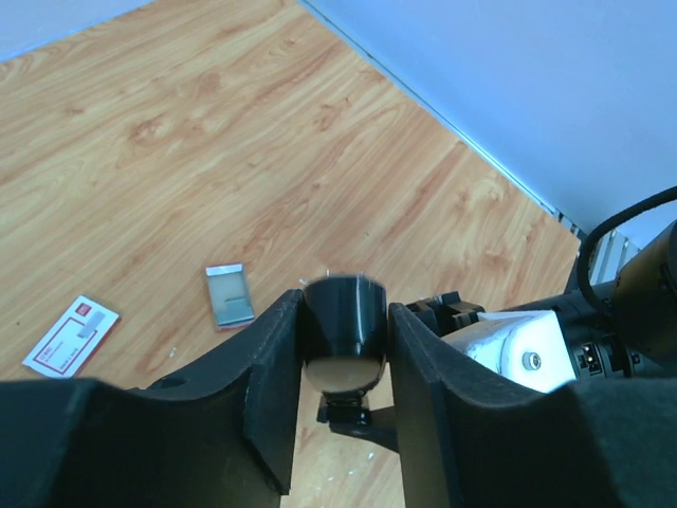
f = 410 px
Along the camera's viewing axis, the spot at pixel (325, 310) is 0.120 m out.
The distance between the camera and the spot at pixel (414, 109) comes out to 0.660 m.
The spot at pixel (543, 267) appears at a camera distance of 0.617 m.
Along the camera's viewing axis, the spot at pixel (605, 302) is 0.197 m out.
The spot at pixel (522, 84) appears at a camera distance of 0.651 m.
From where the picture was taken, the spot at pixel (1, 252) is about 0.368 m away.
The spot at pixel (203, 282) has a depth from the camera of 0.424 m.
